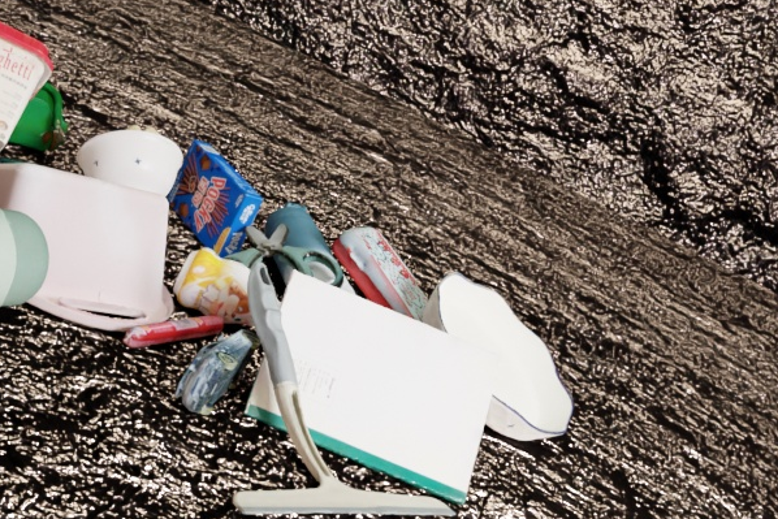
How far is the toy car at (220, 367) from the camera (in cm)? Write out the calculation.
Endpoints: (242, 329), (191, 412)
Actual size ≈ 8.2 cm
Size in pixels = √((242 - 191)² + (412 - 329)²) = 97 px
Focal length ≈ 1190 px
Depth = focal length × actual size / size in pixels = 1190 × 8.2 / 97 = 100.6 cm
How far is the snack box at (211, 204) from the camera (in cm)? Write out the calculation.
Endpoints: (195, 139), (223, 255)
Actual size ≈ 14.0 cm
Size in pixels = √((223 - 195)² + (255 - 139)²) = 119 px
Depth = focal length × actual size / size in pixels = 1190 × 14.0 / 119 = 140.0 cm
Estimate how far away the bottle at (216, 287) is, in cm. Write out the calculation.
Endpoints: (171, 287), (251, 316)
Actual size ≈ 8.3 cm
Size in pixels = √((251 - 171)² + (316 - 287)²) = 85 px
Depth = focal length × actual size / size in pixels = 1190 × 8.3 / 85 = 116.2 cm
